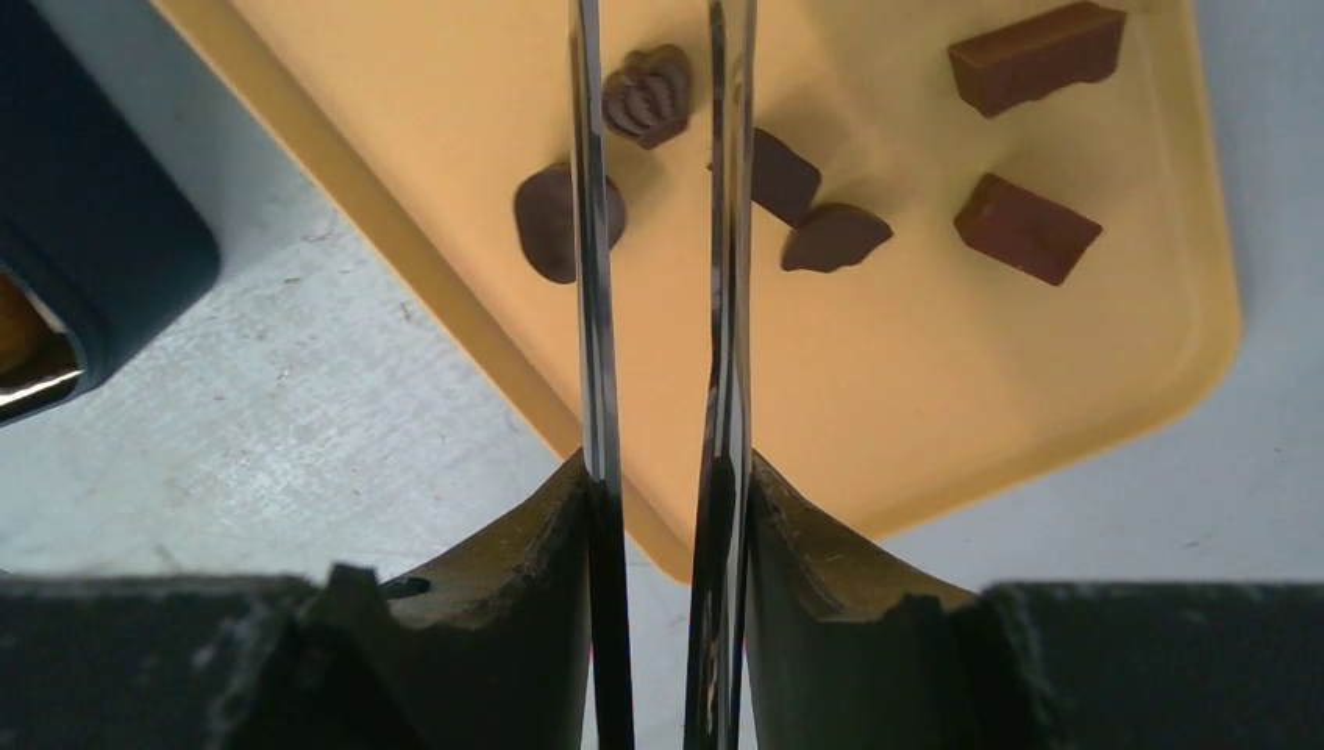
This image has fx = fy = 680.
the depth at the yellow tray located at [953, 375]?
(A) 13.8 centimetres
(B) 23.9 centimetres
B
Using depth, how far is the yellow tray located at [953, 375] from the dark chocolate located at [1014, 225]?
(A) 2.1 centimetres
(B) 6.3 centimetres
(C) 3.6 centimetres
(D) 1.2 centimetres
B
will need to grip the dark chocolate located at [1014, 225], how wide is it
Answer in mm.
20 millimetres
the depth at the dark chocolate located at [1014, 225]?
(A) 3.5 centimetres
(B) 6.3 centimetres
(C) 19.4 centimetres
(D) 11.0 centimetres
C
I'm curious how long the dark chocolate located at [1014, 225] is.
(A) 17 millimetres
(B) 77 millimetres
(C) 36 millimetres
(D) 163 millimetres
C
